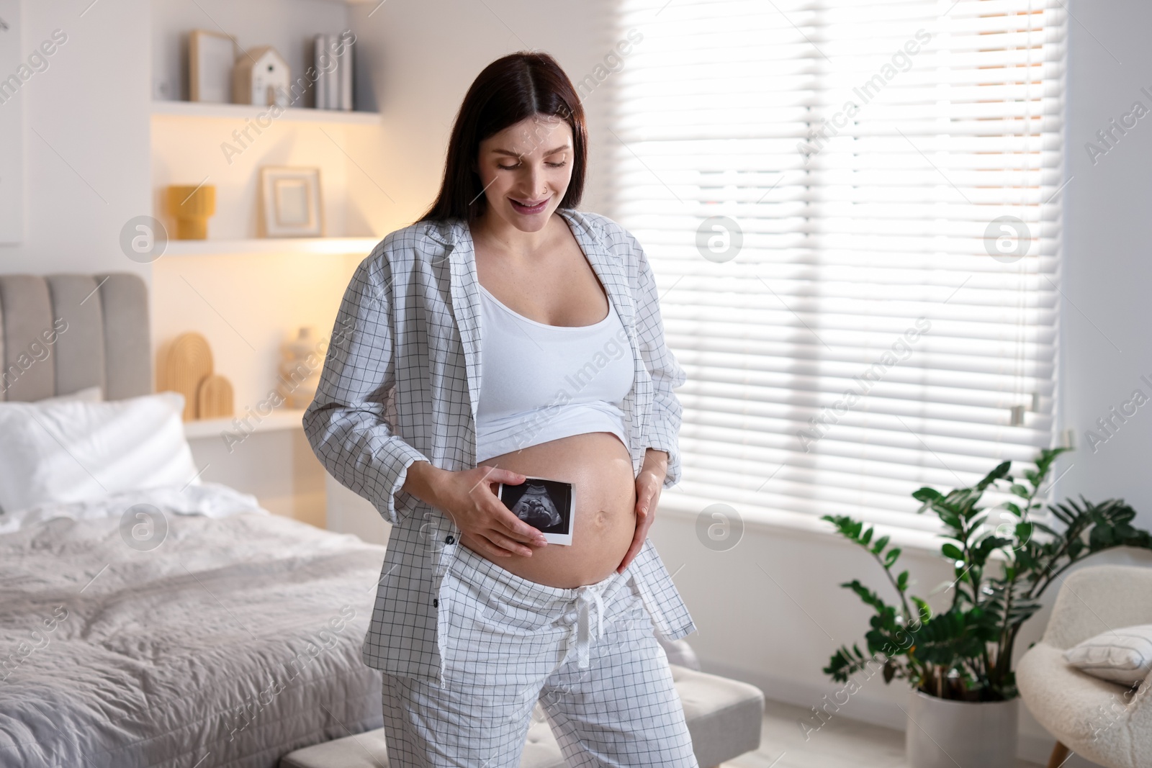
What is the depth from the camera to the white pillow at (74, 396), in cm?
345.5
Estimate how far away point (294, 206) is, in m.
4.340
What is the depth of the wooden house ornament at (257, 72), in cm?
407.0
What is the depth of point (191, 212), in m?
3.971
